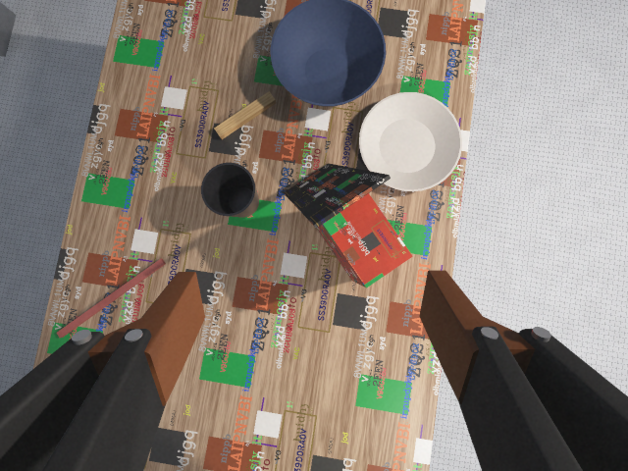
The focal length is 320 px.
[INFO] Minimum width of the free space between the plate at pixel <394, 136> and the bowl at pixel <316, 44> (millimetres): 27 mm
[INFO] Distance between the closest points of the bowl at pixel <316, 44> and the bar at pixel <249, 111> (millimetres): 31 mm
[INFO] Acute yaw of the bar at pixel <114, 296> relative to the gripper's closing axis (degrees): 36 degrees
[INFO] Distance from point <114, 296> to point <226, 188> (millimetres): 240 mm
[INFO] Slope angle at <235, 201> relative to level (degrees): 0 degrees
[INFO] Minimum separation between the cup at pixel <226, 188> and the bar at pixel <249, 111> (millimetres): 81 mm
